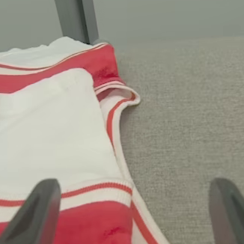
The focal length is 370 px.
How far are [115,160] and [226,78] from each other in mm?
129

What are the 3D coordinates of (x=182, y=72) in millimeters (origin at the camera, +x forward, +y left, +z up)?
(281, -45, 37)

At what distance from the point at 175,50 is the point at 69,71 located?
111mm

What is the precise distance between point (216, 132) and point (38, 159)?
0.099 m

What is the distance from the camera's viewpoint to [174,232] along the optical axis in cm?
15.4

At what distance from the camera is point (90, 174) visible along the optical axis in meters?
0.160

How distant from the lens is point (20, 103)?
229mm

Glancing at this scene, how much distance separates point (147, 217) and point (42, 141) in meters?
0.074

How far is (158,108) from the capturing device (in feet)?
0.773

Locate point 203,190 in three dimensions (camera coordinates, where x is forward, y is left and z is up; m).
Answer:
(0.172, -0.039, -0.032)

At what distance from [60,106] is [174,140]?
70 millimetres

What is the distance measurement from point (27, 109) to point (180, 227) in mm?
119

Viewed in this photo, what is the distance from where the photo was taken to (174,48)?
32.7 cm

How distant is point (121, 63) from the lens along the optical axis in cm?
29.9

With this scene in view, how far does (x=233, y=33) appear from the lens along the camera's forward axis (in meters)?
0.647

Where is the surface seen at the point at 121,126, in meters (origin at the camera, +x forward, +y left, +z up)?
(0.221, 0.001, -0.003)

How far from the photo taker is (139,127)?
8.59 inches

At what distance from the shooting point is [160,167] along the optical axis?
0.613 ft
